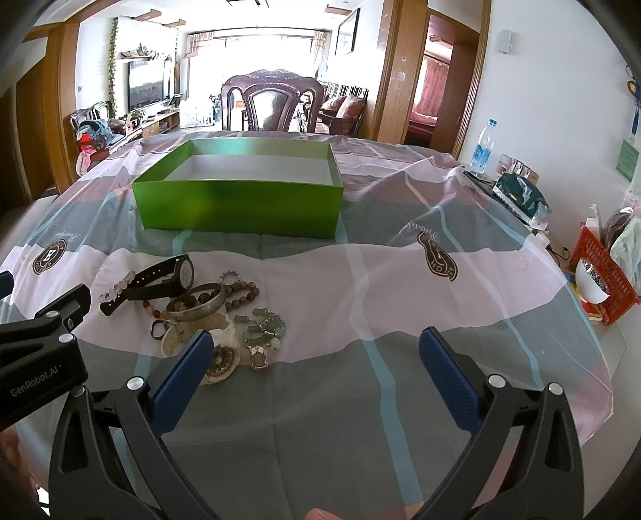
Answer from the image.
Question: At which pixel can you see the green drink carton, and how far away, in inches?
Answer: I don't see the green drink carton anywhere in the frame.

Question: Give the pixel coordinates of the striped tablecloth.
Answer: (400,288)

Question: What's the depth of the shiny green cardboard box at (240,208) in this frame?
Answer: approx. 11.0 inches

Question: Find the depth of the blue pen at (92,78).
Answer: No blue pen in view, so I can't say.

